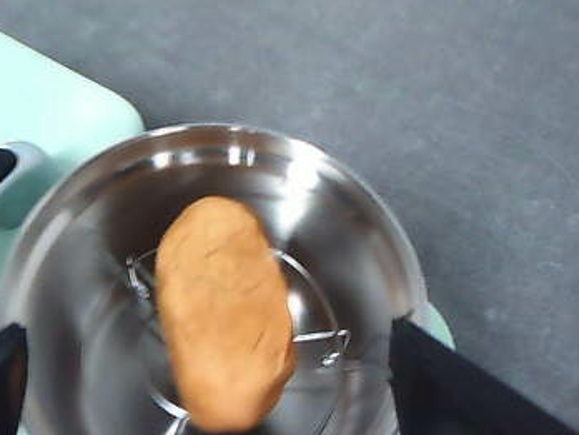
If every pixel's y is replaced by the image height minus y, which side of the steamer does the potato land on, right or left? Left
Switching this landscape shot to portrait by rotating it 90 degrees to the right, is the potato above or below the steamer? Above
Suppose the image is a map with north at the bottom. Is the potato north of the steamer? Yes
A scanner reads this picture one horizontal line at a time, beginning with the bottom line. Which of the potato or the steamer does it reach first? The potato
